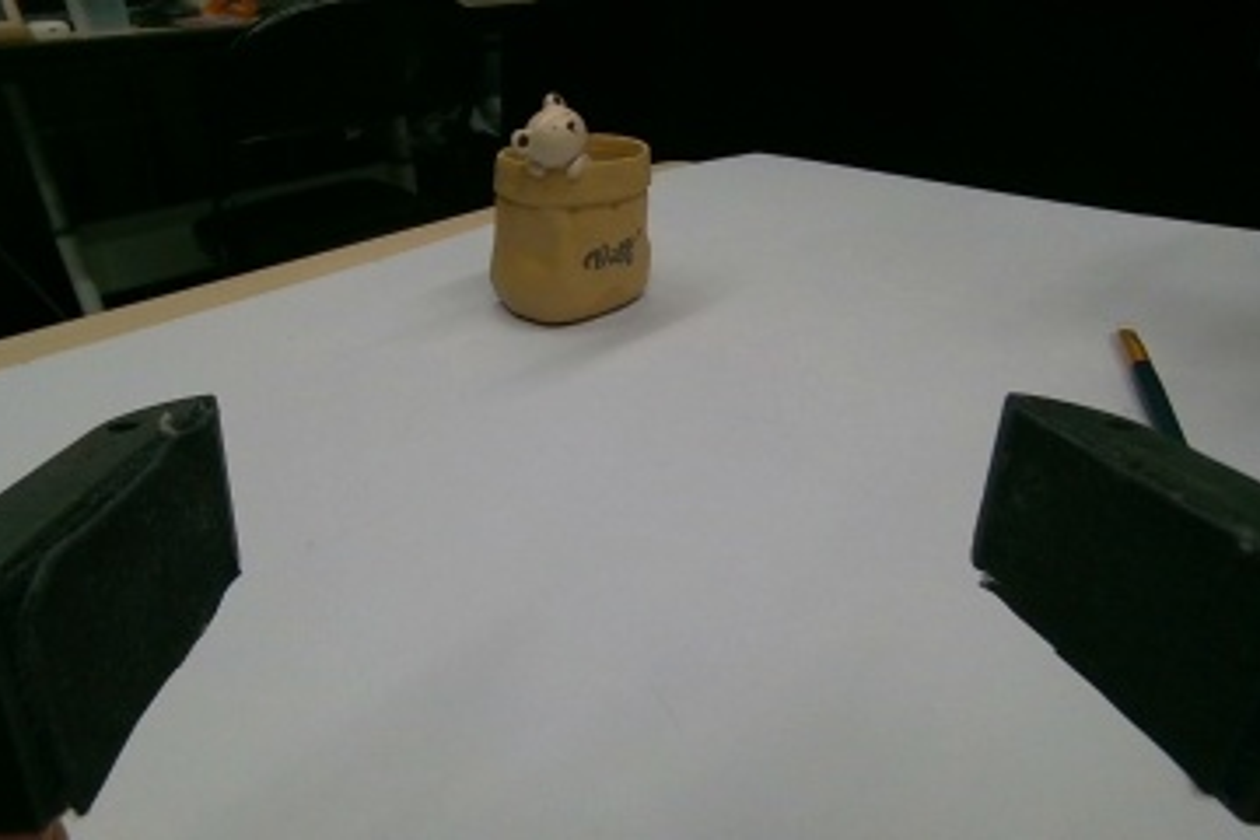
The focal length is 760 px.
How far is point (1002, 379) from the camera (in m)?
0.32
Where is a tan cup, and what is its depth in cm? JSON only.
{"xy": [572, 250], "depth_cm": 36.4}
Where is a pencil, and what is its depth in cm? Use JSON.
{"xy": [1142, 372], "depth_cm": 30.6}
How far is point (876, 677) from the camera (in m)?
0.19
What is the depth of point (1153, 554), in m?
0.07
